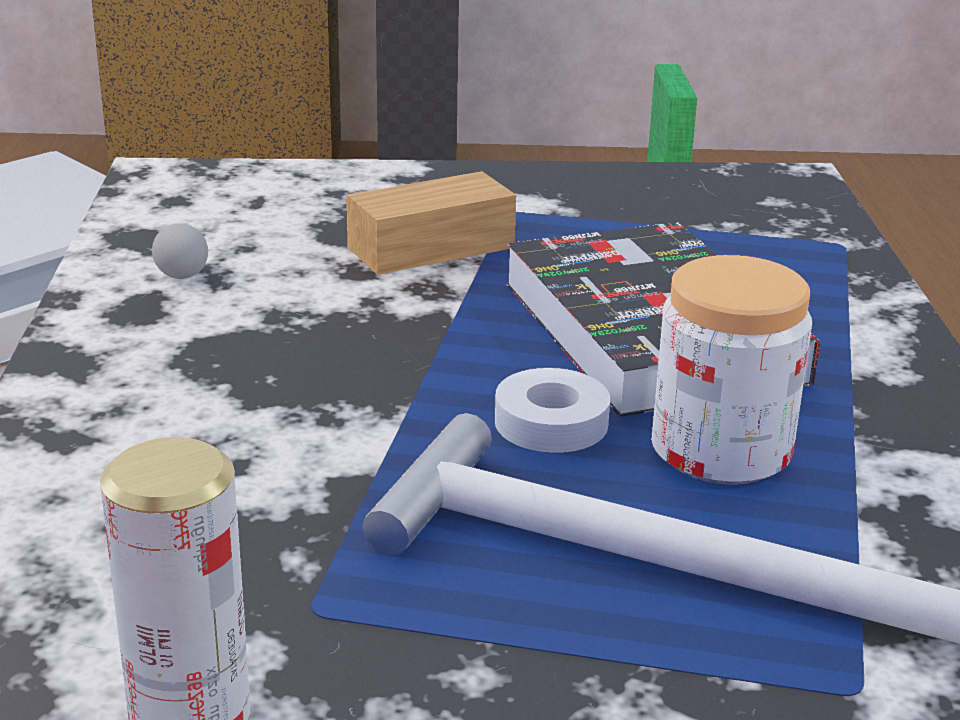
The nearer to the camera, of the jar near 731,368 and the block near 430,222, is the jar.
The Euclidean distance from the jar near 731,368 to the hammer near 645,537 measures 11 centimeters.
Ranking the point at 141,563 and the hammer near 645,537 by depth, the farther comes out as the hammer near 645,537.
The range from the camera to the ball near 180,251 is 103 centimeters.
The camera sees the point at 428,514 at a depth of 77 centimeters.
